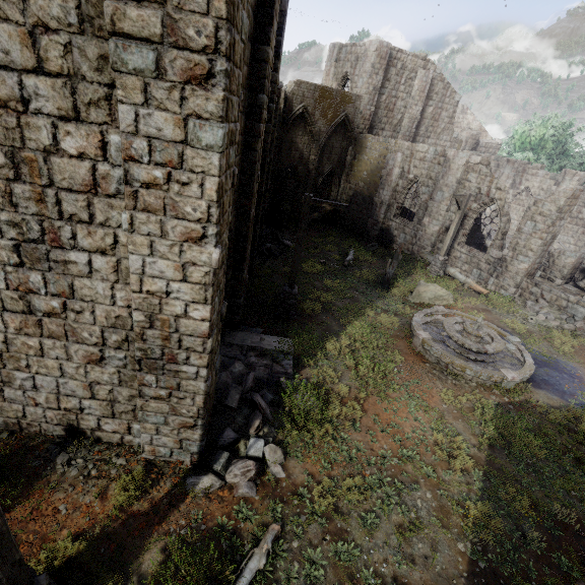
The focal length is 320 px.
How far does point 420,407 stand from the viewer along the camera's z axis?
939 cm

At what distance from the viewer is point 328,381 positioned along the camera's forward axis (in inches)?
382

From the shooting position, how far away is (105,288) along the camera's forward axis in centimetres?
538

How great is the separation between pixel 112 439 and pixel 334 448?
5090 mm

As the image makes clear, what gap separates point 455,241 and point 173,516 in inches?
780

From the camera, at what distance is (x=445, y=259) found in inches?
743

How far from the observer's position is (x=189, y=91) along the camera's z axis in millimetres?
3791

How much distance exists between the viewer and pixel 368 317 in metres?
13.8

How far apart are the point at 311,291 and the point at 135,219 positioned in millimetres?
11334

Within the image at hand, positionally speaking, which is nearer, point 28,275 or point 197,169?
point 197,169

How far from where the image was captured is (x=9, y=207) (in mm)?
4742

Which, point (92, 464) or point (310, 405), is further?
point (310, 405)

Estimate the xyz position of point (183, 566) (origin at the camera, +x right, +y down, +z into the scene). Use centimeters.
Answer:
(-172, 429, 509)

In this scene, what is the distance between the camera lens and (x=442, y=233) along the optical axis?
20.7 meters

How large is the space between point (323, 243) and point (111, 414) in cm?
1809

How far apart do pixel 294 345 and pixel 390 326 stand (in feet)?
14.5

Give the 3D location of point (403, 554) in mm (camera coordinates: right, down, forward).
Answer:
(2051, 4845, 6176)

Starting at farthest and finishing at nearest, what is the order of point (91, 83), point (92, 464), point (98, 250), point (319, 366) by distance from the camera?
point (319, 366)
point (92, 464)
point (98, 250)
point (91, 83)

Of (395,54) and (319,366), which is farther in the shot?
(395,54)

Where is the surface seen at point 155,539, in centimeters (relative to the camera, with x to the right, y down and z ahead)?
(-241, 434, 568)

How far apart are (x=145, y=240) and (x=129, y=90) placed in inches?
74.1

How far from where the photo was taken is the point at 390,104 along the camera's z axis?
26191 millimetres

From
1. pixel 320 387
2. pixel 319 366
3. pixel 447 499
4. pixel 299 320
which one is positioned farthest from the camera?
pixel 299 320
